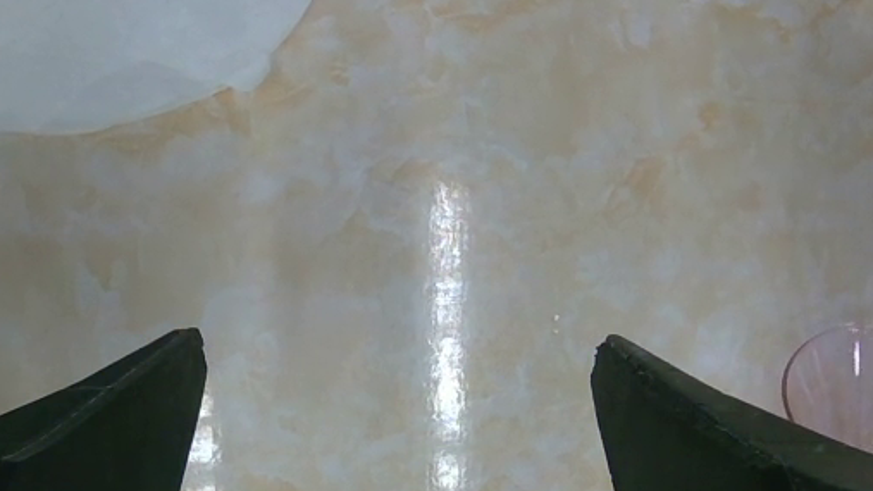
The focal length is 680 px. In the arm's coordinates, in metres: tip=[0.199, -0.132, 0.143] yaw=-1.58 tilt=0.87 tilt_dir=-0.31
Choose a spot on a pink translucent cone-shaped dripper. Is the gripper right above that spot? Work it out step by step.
Pink translucent cone-shaped dripper: pixel (856, 385)
Spot straight below the gripper: (293, 299)
Offset right in the picture ≈ 0.314 m
Offset up in the picture ≈ -0.060 m
Picture right, in the arm's axes = (cos(yaw), sin(yaw)) = (cos(-1.58), sin(-1.58)) = (-0.009, -1.000)
Picture up, in the arm's axes = (-sin(yaw), cos(yaw)) = (1.000, -0.009)
Move = offset right × picture right + offset up × picture up = 0.314 × (-0.009, -1.000) + (-0.060) × (1.000, -0.009) = (-0.063, -0.313) m
New position = tip + move = (0.199, -0.132) + (-0.063, -0.313) = (0.136, -0.445) m
Distance to move = √((-0.063)² + (-0.313)²) = 0.319 m
Lined up (within 0.02 m)? 0.319 ≥ 0.02, so no
